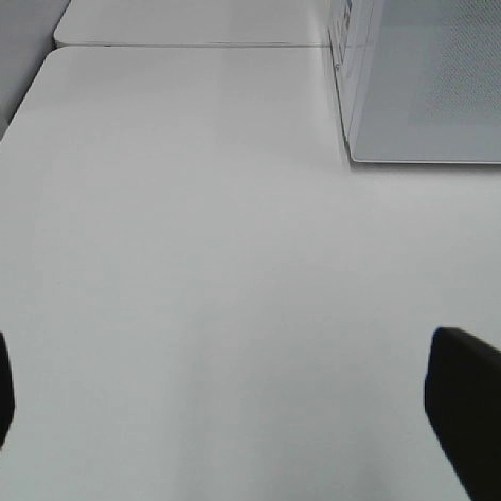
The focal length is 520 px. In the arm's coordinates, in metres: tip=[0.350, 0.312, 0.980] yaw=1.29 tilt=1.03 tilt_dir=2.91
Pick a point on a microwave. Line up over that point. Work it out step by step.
Microwave: at (444, 79)
Where the gripper would land: below the picture
Error right in the picture: about 0.180 m
Error up in the picture: about 0.319 m
Picture right, in the arm's axes = (cos(yaw), sin(yaw)) = (cos(1.29), sin(1.29)) = (0.277, 0.961)
Picture up, in the arm's axes = (-sin(yaw), cos(yaw)) = (-0.961, 0.277)
Move = error right * picture right + error up * picture up = 0.180 * (0.277, 0.961) + 0.319 * (-0.961, 0.277) = (-0.257, 0.261) m
Target = tip + move = (0.350, 0.312) + (-0.257, 0.261) = (0.093, 0.573) m
Distance to move = sqrt((-0.257)^2 + 0.261^2) = 0.366 m
Lined up to begin with (within 0.02 m)? 0.366 >= 0.02, so no
